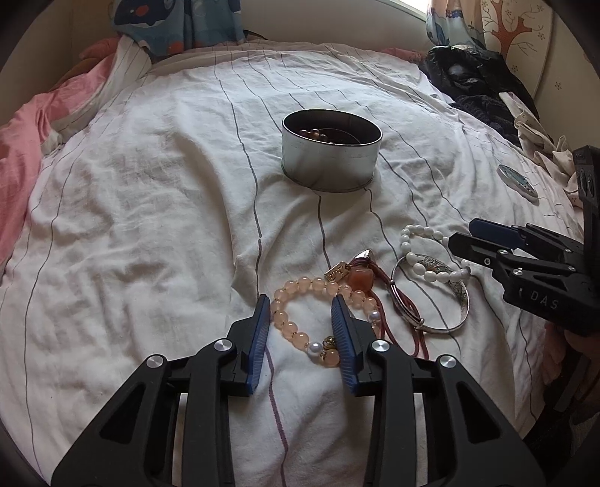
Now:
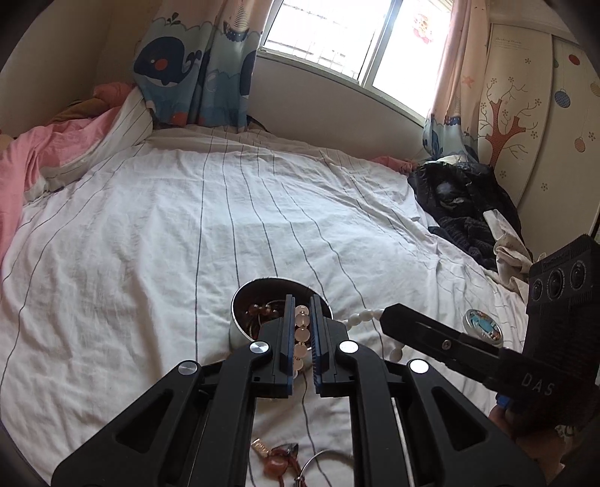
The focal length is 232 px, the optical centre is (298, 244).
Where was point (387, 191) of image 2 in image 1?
[400, 74]
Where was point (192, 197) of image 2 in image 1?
[212, 91]
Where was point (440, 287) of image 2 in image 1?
[469, 143]
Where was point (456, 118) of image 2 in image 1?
[457, 11]
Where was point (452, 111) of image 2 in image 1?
[452, 5]
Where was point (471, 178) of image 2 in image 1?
[481, 62]
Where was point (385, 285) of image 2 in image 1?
[418, 129]
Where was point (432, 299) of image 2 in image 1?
[464, 147]
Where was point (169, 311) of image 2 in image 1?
[218, 152]
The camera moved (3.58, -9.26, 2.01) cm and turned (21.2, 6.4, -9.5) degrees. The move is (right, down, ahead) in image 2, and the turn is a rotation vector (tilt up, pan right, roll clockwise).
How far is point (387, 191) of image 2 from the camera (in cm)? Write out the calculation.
Match in image 1: (400, 74)
Lens distortion: too large to triangulate
Estimated depth ≈ 84.9 cm
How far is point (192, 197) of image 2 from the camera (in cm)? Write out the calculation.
Match in image 1: (212, 91)
Lens distortion: too large to triangulate
Estimated depth ≈ 42.6 cm
